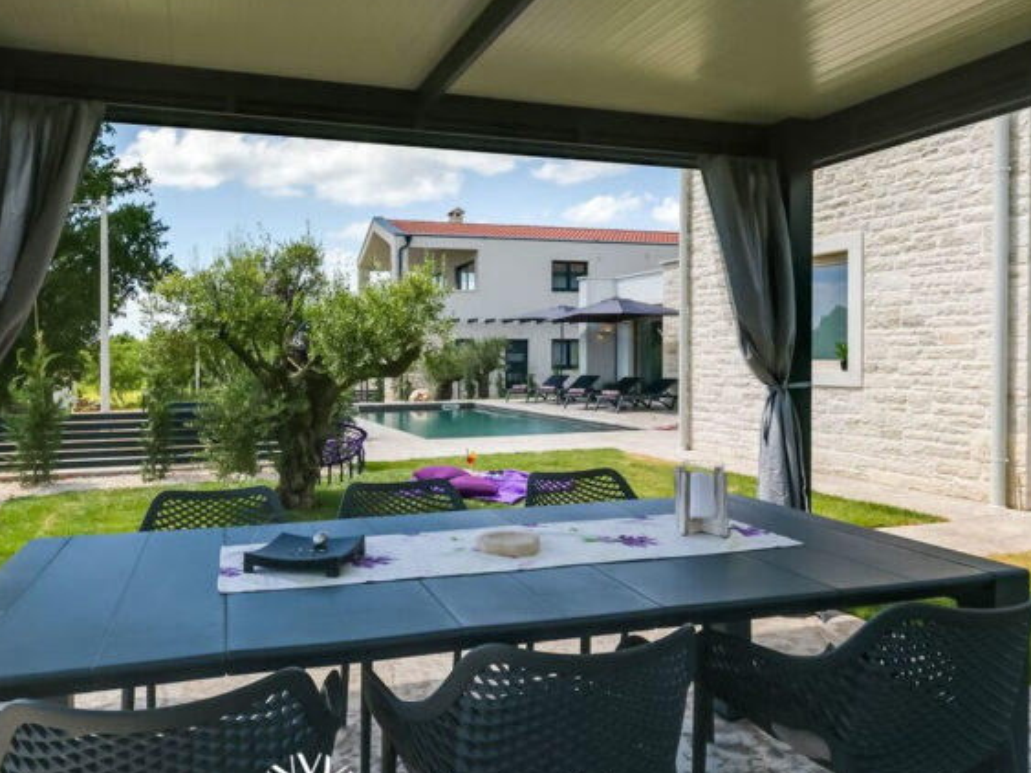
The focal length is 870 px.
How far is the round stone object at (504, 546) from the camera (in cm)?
227.7
